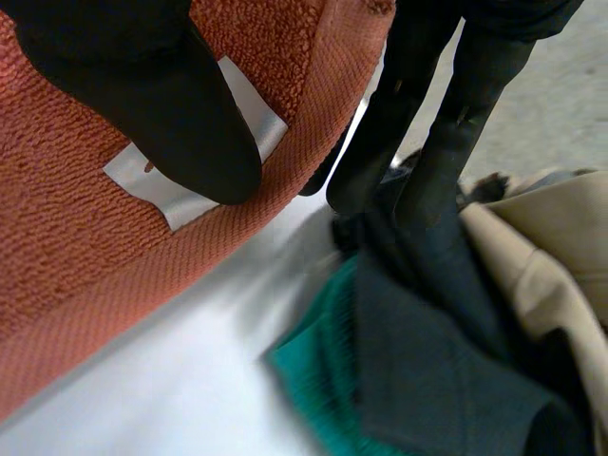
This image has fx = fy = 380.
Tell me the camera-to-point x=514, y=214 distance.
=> 15.5 centimeters
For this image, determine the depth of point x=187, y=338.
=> 16.7 centimeters
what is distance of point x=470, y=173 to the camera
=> 53.4 centimeters
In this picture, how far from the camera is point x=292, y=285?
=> 23.7 centimeters
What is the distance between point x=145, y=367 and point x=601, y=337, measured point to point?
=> 16.3 centimeters
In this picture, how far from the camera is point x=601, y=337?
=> 12.0 centimeters
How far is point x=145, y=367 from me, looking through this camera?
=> 14.8 centimeters
